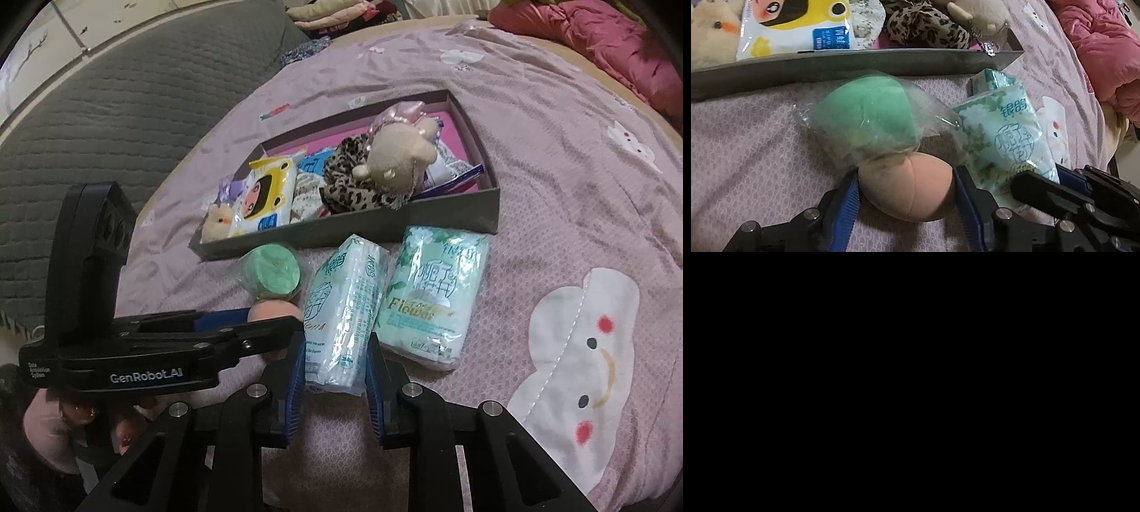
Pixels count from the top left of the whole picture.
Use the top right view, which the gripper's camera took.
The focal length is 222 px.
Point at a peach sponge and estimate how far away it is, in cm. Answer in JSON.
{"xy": [908, 186], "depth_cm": 9.9}
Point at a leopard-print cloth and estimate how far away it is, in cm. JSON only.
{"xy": [911, 13], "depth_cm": 14.0}
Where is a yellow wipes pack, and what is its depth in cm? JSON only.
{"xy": [795, 2], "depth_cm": 11.1}
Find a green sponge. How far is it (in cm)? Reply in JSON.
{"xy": [868, 114], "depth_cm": 9.7}
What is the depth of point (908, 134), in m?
0.10
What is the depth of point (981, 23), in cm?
15.1
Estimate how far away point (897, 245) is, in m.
0.12
